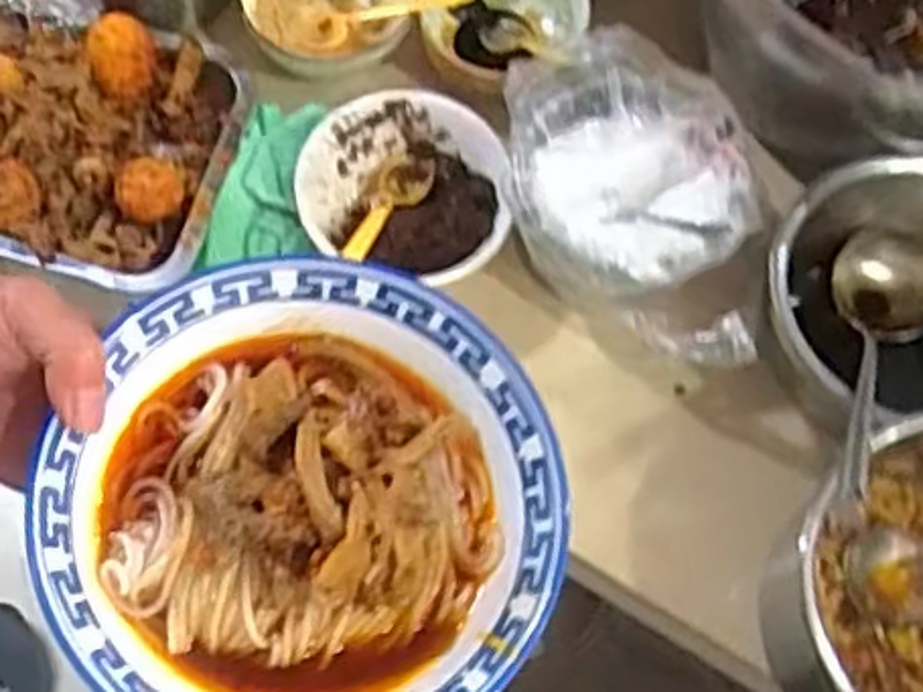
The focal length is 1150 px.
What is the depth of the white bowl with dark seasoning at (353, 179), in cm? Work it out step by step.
Edges: (293, 187), (509, 187)
True size ≈ 13.8 cm
Size in the image = 509 - 293 = 216 px
Distance from the camera = focal length · true size / size in the image = 1150 · 13.8 / 216 = 73.5 cm
